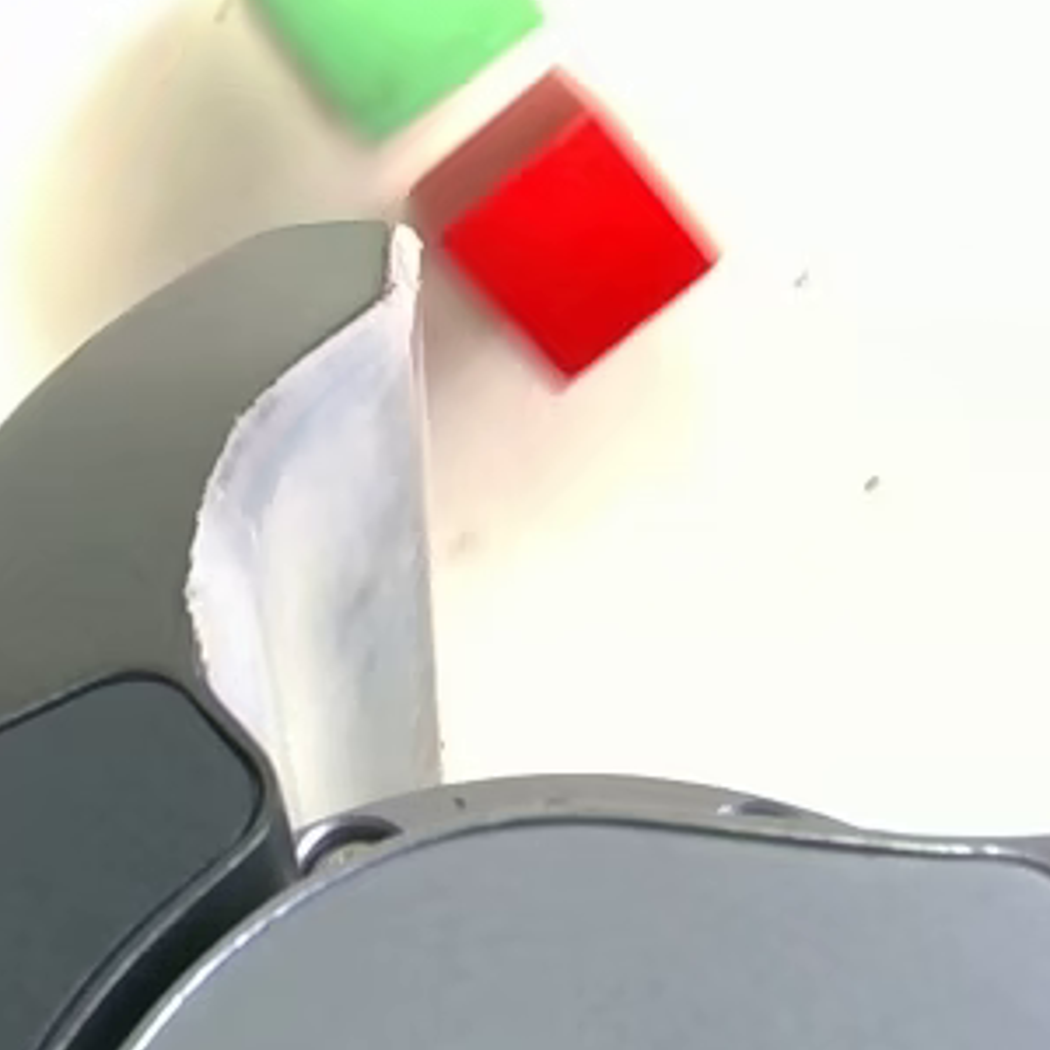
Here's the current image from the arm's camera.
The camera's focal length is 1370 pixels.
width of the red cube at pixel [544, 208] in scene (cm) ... 5.1
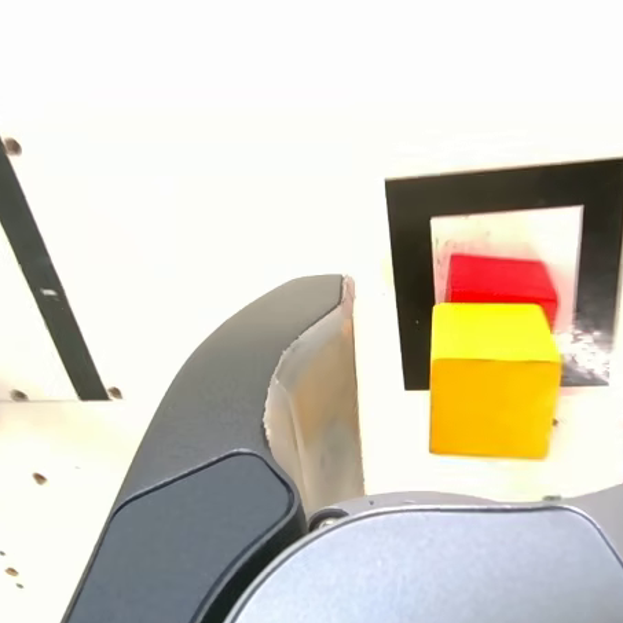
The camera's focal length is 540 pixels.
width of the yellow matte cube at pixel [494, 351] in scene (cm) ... 4.0
